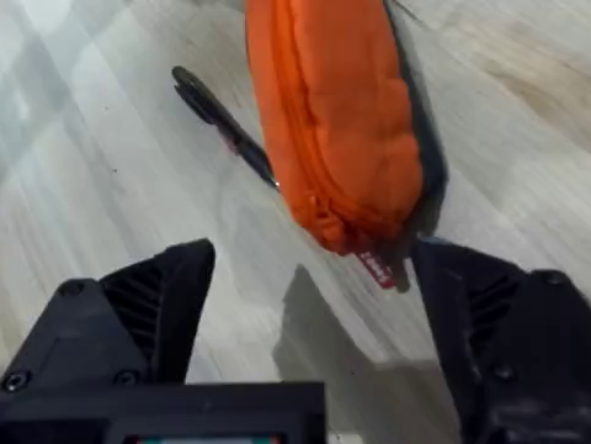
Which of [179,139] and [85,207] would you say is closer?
[179,139]

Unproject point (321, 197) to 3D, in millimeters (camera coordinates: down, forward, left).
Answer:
(-10, 187, -11)

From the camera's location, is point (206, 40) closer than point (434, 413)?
No

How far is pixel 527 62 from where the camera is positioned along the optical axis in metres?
0.224

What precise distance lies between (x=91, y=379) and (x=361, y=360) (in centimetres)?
15.8

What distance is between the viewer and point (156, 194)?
33.5 cm

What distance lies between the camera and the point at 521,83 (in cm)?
22.4

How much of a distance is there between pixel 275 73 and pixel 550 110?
0.136m

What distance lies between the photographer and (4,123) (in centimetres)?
45.0

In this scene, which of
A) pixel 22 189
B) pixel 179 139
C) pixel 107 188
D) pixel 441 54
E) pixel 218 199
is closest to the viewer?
pixel 441 54

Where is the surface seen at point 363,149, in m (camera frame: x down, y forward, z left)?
(-0.031, 0.190, -0.029)

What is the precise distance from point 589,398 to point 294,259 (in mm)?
185

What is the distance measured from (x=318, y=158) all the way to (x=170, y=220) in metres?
0.172

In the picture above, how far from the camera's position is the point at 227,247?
0.296 metres

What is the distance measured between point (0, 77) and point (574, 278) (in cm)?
53.6

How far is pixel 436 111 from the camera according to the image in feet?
0.798

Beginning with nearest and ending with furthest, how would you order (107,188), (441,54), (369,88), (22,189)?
(369,88)
(441,54)
(107,188)
(22,189)

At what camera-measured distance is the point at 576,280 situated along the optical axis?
19.9 centimetres

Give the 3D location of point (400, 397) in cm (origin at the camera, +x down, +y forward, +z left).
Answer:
(8.9, 22.8, -5.4)

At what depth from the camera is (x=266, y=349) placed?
10.62 inches

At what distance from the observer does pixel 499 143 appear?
225 mm

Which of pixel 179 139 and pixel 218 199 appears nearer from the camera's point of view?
pixel 218 199

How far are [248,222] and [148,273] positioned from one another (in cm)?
13.3
